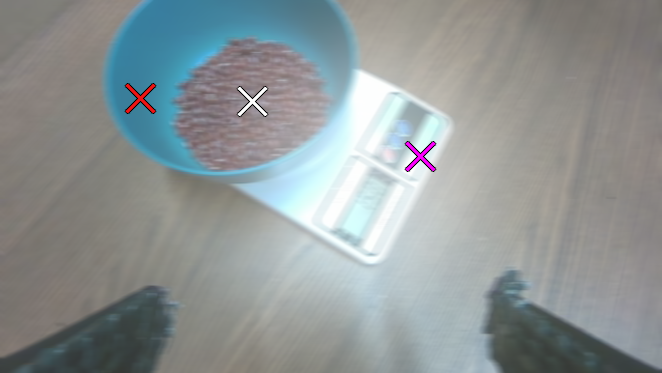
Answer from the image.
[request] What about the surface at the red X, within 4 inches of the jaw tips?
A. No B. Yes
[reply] A
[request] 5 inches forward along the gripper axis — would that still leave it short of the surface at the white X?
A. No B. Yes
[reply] B
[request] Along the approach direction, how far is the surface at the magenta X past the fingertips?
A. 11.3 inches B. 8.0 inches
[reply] B
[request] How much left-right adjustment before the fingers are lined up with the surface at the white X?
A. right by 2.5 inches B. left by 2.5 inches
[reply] B
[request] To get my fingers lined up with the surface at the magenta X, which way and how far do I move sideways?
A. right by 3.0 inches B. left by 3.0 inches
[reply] A
